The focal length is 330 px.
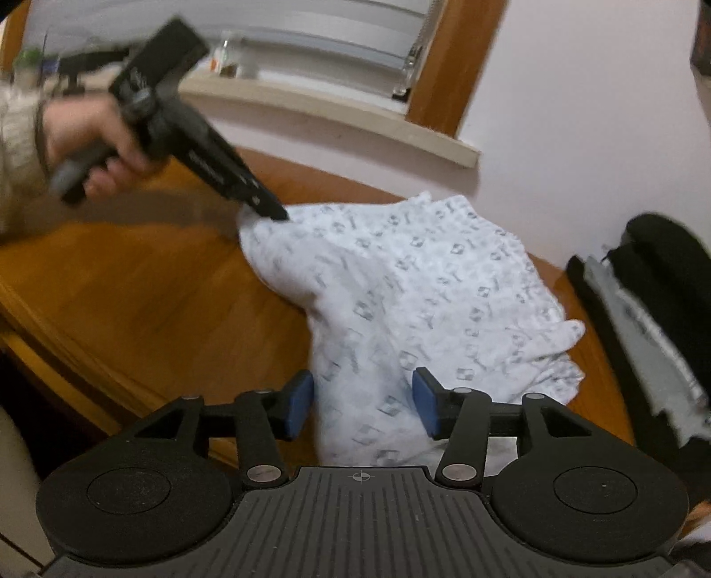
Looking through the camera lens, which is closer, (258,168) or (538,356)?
(538,356)

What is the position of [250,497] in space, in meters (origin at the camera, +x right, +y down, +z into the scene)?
(-0.020, 0.036, 0.049)

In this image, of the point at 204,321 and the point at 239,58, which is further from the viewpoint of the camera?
the point at 239,58

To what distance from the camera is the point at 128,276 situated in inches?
8.68

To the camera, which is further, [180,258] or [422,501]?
[180,258]

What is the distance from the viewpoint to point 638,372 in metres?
0.28

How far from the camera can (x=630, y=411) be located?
0.25 m

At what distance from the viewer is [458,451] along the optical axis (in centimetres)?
6.5

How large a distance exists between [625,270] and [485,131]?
0.31 meters

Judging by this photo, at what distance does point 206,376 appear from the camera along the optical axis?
0.601 feet

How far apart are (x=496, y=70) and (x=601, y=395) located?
0.44 metres

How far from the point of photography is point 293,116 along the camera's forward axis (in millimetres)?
463

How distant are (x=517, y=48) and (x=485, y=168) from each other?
7.96 inches

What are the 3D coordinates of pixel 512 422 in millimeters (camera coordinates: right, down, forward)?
(43, 36, 85)

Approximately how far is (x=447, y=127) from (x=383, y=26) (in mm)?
221

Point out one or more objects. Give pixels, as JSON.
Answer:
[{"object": "light knit sleeve", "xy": [15, 147]}]

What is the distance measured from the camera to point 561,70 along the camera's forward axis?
1.107 ft

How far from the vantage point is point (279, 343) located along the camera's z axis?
0.726 ft
